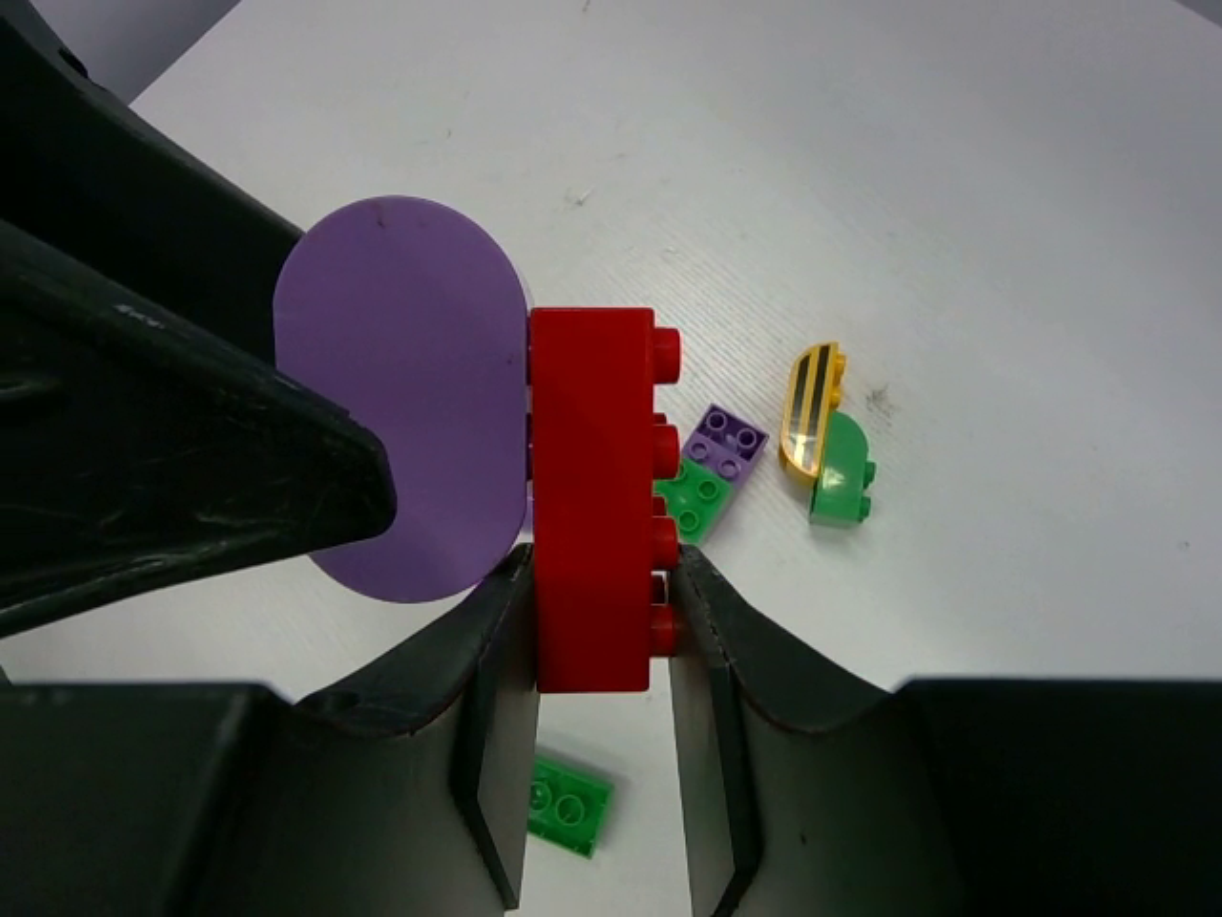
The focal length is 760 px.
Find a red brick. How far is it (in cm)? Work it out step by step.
Position in the image: (596, 501)
Edge pixels: (606, 308), (606, 692)
Size in the image = 692 − 308 = 384 px
Actual size ≈ 6.2 cm
Distance from the camera = focal length × actual size / size in the image = 760 × 6.2 / 384 = 12.3 cm
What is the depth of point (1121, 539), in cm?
32.4
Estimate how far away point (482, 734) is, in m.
0.077
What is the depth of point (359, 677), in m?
0.085
